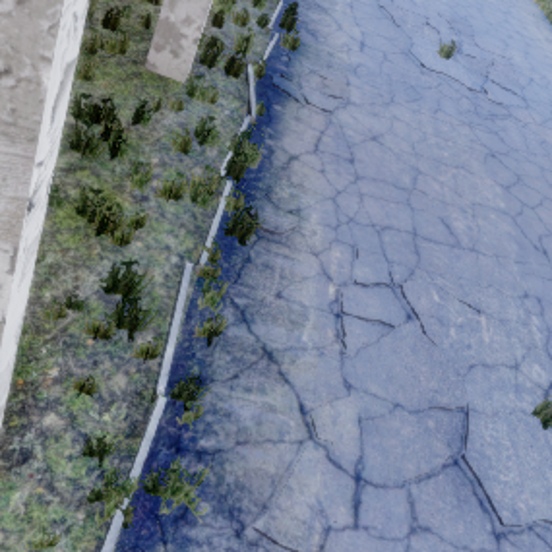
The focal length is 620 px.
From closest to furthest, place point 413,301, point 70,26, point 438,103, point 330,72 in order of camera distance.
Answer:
point 70,26 → point 413,301 → point 330,72 → point 438,103

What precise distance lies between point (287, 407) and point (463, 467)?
1851mm

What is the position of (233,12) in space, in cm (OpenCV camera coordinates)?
(-78, -473, 1052)

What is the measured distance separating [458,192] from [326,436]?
5.07 metres

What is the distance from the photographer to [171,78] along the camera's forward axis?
29.3ft

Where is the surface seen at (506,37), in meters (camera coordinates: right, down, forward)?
(6.38, -6.57, 15.68)

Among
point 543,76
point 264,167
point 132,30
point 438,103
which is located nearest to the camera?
point 264,167

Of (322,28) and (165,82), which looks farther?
(322,28)

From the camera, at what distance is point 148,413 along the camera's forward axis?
18.7 feet

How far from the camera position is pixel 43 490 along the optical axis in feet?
16.7

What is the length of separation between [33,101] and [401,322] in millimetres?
5591

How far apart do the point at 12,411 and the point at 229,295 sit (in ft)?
7.34

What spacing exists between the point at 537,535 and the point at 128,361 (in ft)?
13.5

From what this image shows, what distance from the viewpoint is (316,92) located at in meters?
10.1

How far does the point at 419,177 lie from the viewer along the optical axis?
31.2ft

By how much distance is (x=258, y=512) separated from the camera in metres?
5.50

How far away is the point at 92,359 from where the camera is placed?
5829 millimetres

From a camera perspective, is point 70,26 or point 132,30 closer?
point 70,26

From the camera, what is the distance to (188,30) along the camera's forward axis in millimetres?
8317

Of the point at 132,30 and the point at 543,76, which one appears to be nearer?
the point at 132,30

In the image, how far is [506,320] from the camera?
8.01 metres

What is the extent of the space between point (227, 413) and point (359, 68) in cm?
764

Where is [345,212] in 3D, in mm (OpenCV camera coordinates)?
(953, -901, 8305)
